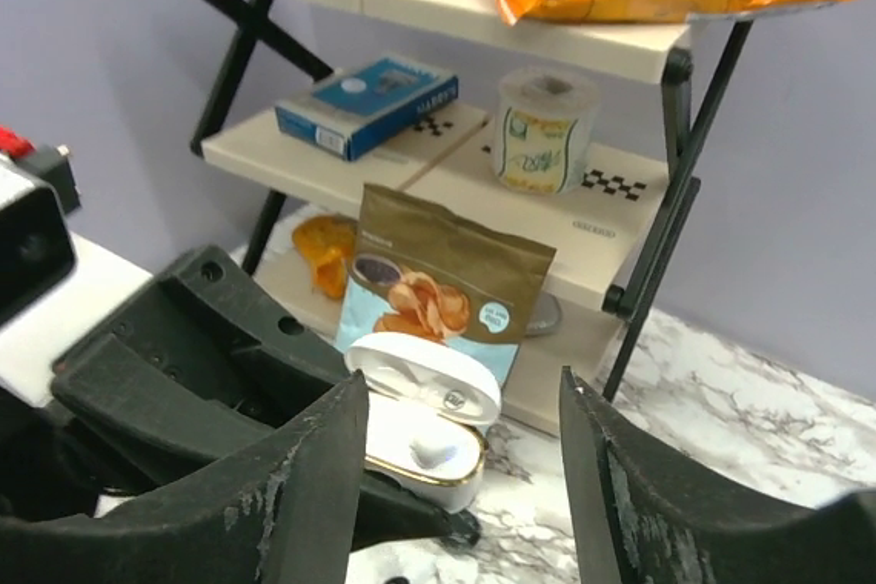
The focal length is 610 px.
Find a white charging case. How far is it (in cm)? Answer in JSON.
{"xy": [432, 392], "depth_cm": 19.5}
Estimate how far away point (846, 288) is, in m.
0.68
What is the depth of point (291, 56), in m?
0.72
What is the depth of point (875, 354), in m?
0.70
